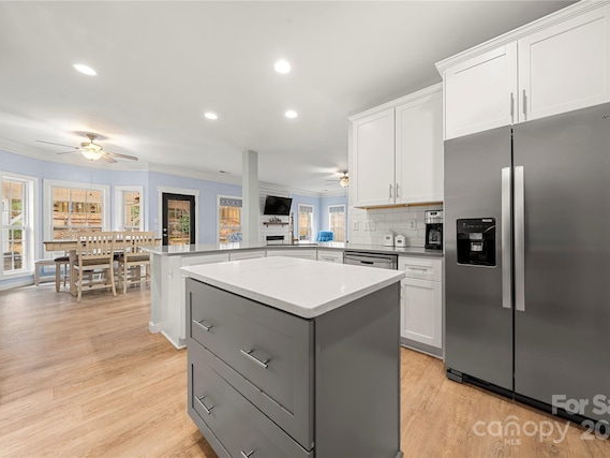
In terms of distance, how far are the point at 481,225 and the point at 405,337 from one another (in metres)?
1.25

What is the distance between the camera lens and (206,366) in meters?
1.23

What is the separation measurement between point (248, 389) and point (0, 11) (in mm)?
2903

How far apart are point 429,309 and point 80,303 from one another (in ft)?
15.8

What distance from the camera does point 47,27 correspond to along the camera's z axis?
2.02 meters

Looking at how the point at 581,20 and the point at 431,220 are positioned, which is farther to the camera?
the point at 431,220

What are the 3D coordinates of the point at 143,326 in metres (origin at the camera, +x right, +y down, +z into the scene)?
(-1.85, 1.13, 3.13)

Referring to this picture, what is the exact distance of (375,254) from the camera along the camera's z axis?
2533mm

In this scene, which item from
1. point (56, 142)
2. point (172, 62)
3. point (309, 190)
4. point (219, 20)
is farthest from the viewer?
point (309, 190)

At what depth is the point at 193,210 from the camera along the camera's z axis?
7033mm

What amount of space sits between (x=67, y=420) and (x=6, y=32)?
2.77 metres

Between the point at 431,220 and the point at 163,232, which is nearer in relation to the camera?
the point at 431,220

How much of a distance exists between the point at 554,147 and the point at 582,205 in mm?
356

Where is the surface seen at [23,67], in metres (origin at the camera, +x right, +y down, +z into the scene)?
(-2.56, -1.48, 2.54)

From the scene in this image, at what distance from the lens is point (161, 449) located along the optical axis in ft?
4.50

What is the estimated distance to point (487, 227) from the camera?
5.39ft

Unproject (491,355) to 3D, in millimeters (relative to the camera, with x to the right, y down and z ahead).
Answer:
(1221, 825, 1631)

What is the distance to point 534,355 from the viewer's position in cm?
147

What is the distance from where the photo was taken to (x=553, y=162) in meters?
1.41

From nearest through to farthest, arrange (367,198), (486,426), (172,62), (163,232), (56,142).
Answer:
(486,426), (172,62), (367,198), (56,142), (163,232)

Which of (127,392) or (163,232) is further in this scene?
(163,232)

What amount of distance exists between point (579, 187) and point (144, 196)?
723cm

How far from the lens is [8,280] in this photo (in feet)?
16.0
